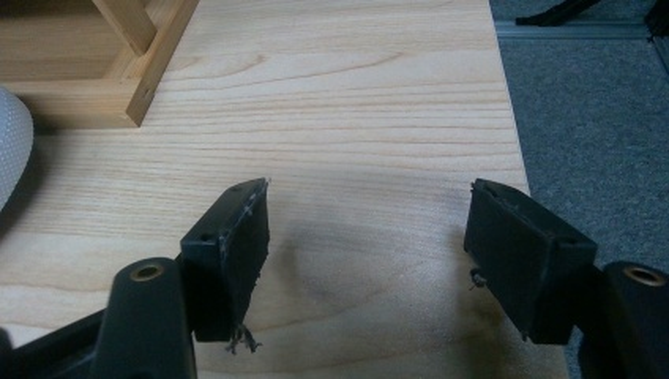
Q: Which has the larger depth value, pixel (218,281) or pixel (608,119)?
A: pixel (608,119)
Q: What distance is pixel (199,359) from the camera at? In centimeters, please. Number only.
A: 9.2
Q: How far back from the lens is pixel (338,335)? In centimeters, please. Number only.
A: 9.8
